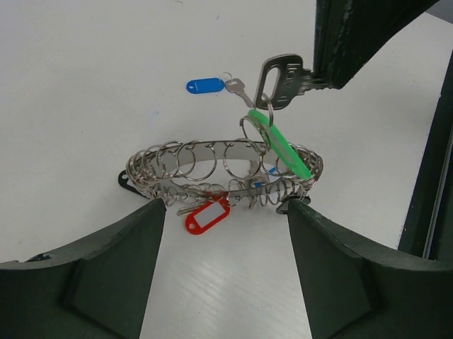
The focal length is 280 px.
To crop the blue tag located at (211,85) out of the photo while keeping the green tag located at (280,146), which edge should you trim from: bottom or top?
Options: top | bottom
-> top
If you moved straight from the lens to each object at the same pace, which trip, to the green tag located at (280,146) or the blue tag located at (211,85), would be slower?
Options: the green tag | the blue tag
-> the blue tag
A sideways reach starts at the red-tagged key located at (211,213) and ends at the green tag located at (280,146). Which image direction is that, right or left?
Options: left | right
-> right
From the camera's view, which way should the blue tag located at (211,85) not be slid if it is meant to get closer to the green tag located at (280,146) sideways: right or left?
Options: left | right
-> left
Comparing closeness to the camera, which of these claims is a mistake: the green tag located at (280,146) is nearer or the red-tagged key located at (211,213) is nearer?
Options: the green tag is nearer | the red-tagged key is nearer
-> the red-tagged key is nearer
Reading the picture downward from its upper edge, which comes last, the red-tagged key located at (211,213) or the silver key located at (235,86)?
Options: the red-tagged key | the silver key
-> the red-tagged key
